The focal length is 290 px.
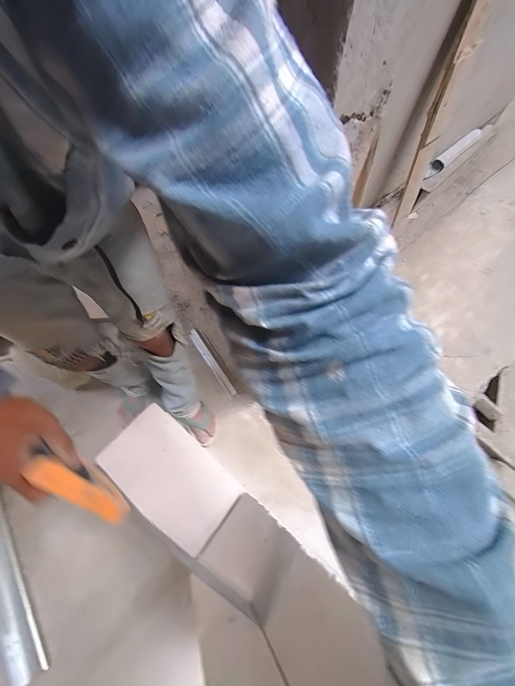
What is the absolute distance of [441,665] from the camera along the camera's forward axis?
0.104 m

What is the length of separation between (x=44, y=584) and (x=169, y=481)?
1.793ft

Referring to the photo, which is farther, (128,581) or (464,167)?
(464,167)

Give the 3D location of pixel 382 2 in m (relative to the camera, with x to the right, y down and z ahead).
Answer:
(0.097, -0.263, 0.221)

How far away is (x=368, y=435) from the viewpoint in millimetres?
110

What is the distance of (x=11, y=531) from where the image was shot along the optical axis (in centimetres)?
88.7

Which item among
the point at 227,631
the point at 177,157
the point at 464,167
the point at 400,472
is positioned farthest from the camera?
the point at 464,167

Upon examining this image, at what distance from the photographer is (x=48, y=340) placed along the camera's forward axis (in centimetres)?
55.7

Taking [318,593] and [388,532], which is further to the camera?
[318,593]

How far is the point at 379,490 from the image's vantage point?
0.368 ft

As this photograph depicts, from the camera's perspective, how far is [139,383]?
102.4cm

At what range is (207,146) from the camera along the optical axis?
88 mm

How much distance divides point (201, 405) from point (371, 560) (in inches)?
40.04

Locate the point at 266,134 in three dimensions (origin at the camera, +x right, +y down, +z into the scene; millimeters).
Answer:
(3, -65, 89)

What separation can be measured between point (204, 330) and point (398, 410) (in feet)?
3.806

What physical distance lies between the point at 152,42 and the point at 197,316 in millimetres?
1196

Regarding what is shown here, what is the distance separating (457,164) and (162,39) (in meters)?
2.232

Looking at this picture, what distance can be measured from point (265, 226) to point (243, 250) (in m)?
0.016

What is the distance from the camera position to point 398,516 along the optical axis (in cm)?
11.1

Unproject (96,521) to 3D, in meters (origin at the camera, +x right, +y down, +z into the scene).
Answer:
(-0.482, 0.536, 0.858)

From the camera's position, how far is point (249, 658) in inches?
13.06

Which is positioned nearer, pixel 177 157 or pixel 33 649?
pixel 177 157

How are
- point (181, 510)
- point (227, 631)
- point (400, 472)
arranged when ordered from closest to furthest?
1. point (400, 472)
2. point (227, 631)
3. point (181, 510)
